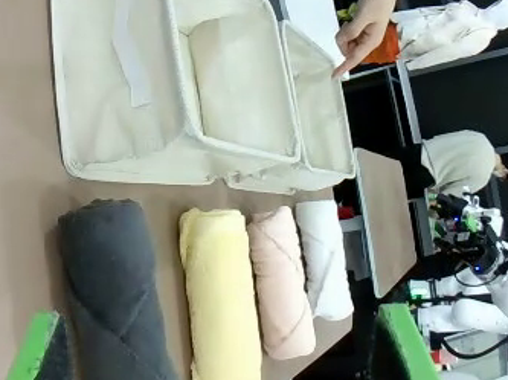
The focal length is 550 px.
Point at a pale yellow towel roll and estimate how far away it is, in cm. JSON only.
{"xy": [226, 365], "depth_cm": 56.8}
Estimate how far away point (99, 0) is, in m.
0.490
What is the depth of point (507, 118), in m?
4.108
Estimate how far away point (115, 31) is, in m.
0.481
